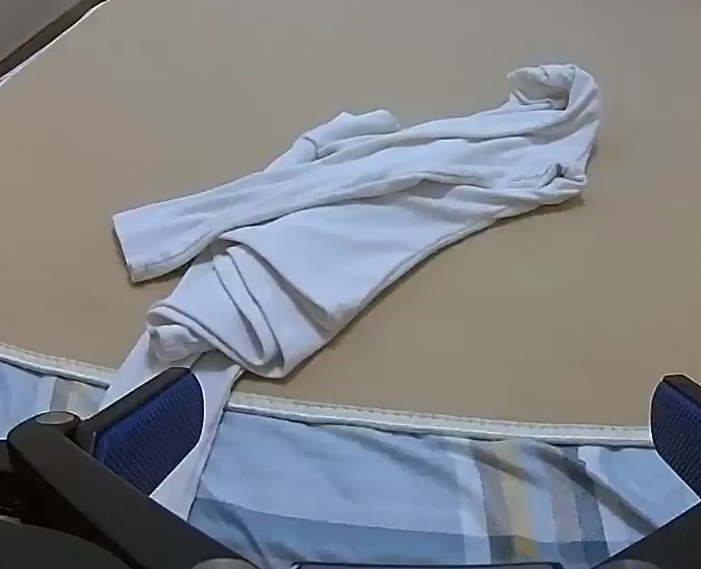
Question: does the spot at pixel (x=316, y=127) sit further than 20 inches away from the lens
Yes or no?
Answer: yes

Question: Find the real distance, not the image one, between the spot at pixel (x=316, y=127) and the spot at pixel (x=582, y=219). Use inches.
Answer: They're about 11.4 inches apart.

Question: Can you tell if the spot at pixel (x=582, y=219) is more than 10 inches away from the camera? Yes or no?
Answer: yes

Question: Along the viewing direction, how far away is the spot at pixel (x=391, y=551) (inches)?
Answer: It's 15.4 inches away.

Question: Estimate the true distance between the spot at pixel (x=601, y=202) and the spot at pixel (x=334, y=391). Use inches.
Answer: I'd say 14.4 inches.

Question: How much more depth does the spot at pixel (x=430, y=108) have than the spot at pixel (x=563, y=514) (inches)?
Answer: by 16.0 inches

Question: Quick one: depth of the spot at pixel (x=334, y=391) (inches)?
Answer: The camera is 19.2 inches from the spot at pixel (x=334, y=391).

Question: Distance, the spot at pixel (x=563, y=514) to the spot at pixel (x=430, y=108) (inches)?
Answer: The distance is about 21.4 inches.

